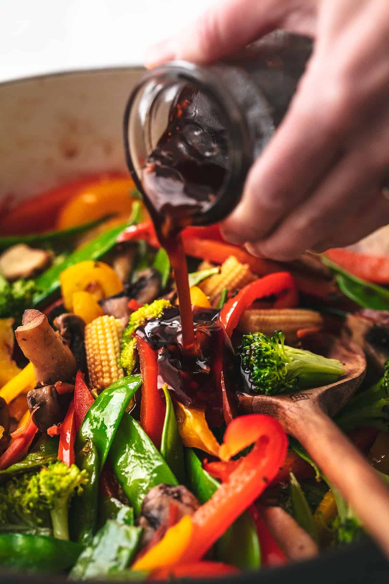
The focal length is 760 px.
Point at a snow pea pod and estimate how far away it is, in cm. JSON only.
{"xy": [238, 533], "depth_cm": 28.0}
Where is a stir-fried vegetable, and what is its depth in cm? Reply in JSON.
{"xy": [283, 365], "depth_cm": 31.4}
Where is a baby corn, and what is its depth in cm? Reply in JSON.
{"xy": [279, 321], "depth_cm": 35.2}
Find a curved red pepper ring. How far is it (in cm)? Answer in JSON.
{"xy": [239, 478], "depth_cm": 28.2}
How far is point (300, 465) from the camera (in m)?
0.311
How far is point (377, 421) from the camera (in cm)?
33.3
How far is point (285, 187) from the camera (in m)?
0.249
